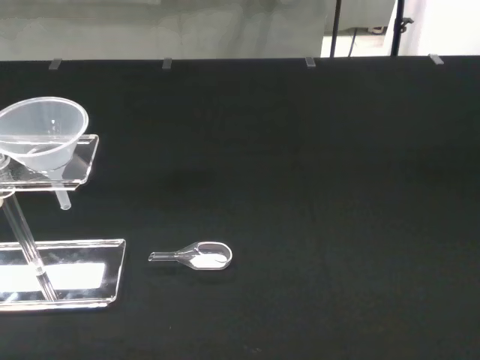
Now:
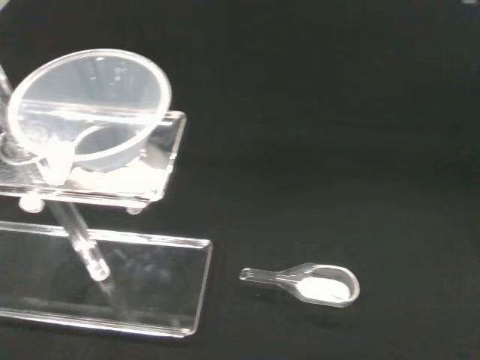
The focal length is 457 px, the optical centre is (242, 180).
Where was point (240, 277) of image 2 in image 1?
[148, 259]
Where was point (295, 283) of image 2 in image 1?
[188, 257]
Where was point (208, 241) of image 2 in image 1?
[122, 240]
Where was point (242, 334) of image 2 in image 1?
[151, 296]
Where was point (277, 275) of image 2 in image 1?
[175, 254]
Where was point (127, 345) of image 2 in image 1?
[64, 315]
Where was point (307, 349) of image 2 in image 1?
[198, 298]
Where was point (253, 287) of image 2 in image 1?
[159, 266]
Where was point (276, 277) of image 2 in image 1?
[174, 255]
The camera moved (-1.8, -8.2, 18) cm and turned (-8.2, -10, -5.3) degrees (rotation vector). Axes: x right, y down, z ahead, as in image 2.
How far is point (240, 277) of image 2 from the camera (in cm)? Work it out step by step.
Same point in image 1: (148, 259)
Lens distortion: small
With the camera's turn undone = (148, 259) rotated by (8.2, 10, 5.3) degrees = (226, 187)
Disparity in y = 187 - 277 = -90 px
Pixels from centre = 187 - 180 = 7 px
Depth = (focal length × move down - pixels from centre × move ahead) / disparity = (457 × (-8.2) - 7 × 18) / (-90) = (-3747.4 - 126) / (-90) = -3873.4 / (-90) = 43.0 cm
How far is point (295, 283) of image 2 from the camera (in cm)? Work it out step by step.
Same point in image 1: (188, 257)
Lens distortion: small
With the camera's turn undone = (188, 257) rotated by (8.2, 10, 5.3) degrees = (264, 189)
Disparity in y = 189 - 283 = -94 px
Pixels from centre = 189 - 180 = 9 px
Depth = (focal length × move down - pixels from centre × move ahead) / disparity = (457 × (-8.2) - 9 × 18) / (-94) = (-3747.4 - 162) / (-94) = -3909.4 / (-94) = 41.6 cm
